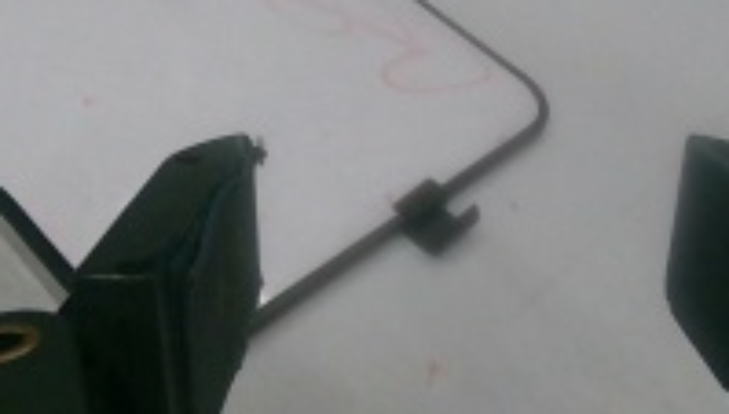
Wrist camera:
**Depth check: is the spot at <313, 331> in front of the spot at <441, 56> from the camera's point of view? True or false?**
true

**What's the depth to the spot at <536, 38>?**
around 11.5 in

**Of the spot at <554, 38> and the spot at <452, 250>, which lies nearer to the camera?**
the spot at <452, 250>

**Quick one: depth of the spot at <111, 181>?**
around 8.2 in

**If I'm looking through this camera, how far away is the spot at <423, 152>?**
around 9.4 in

**Next, the distance between the spot at <441, 56> and the spot at <423, 152>.**
around 1.9 in

